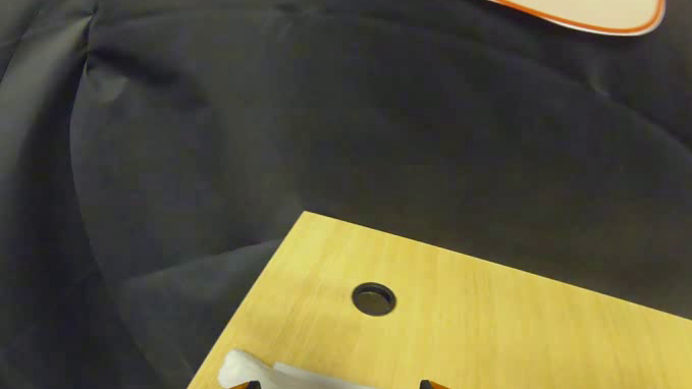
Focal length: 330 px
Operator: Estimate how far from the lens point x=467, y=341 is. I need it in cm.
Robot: approx. 33.3 cm
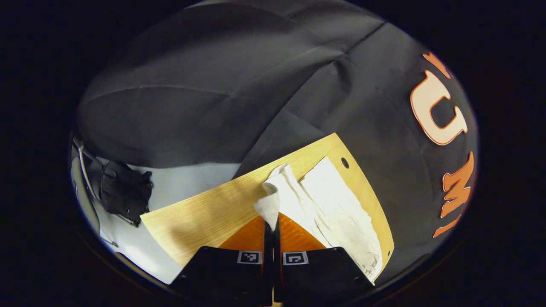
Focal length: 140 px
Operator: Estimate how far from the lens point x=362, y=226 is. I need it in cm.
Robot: approx. 34.8 cm
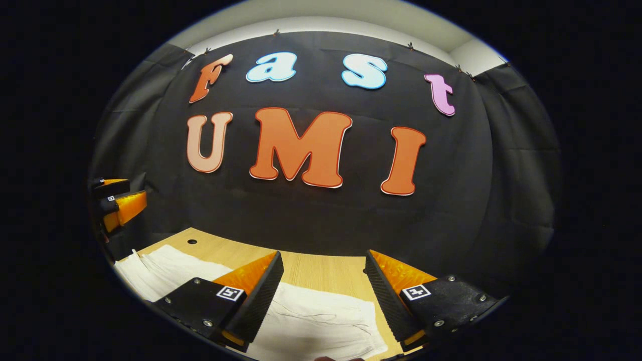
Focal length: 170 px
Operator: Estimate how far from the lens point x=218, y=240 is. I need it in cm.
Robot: approx. 63.9 cm
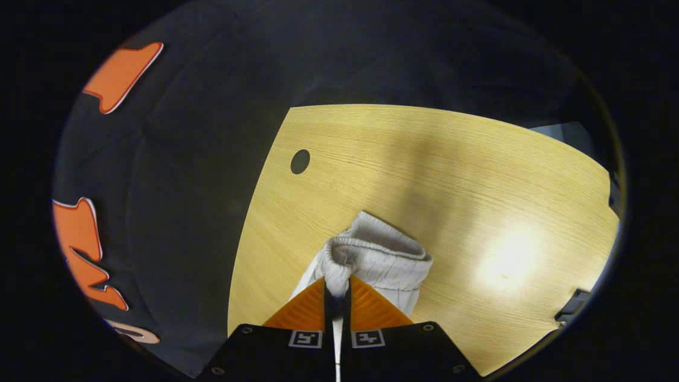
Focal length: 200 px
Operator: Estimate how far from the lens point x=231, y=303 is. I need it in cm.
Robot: approx. 43.9 cm
